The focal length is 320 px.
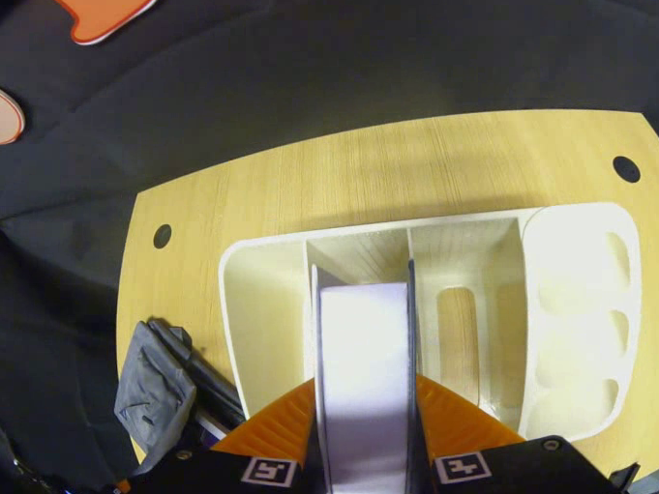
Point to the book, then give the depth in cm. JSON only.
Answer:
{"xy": [365, 351], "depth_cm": 11.3}

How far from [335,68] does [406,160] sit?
7.33 inches

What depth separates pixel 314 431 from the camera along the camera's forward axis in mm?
96

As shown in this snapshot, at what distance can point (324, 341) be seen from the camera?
0.387 feet

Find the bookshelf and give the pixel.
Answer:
[578, 312]

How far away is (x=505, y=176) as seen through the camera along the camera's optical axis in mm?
366

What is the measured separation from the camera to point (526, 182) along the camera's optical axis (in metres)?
0.353

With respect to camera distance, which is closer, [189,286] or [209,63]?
[209,63]

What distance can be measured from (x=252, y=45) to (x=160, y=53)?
10.5 centimetres

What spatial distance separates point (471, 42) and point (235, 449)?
0.408 m

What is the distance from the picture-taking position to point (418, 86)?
1.085 ft

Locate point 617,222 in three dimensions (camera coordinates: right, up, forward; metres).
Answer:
(0.206, 0.022, 0.151)

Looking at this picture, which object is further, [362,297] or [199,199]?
[199,199]

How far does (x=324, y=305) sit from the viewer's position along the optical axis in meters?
0.122

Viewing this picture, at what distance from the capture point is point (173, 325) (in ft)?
1.552

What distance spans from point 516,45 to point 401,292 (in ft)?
1.141

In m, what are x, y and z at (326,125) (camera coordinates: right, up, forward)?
(-0.007, 0.203, 0.426)

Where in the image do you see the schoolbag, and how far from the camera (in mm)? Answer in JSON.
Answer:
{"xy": [156, 391], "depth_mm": 355}

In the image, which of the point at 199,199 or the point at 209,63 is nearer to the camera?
the point at 209,63

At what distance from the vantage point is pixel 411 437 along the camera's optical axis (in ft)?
0.304
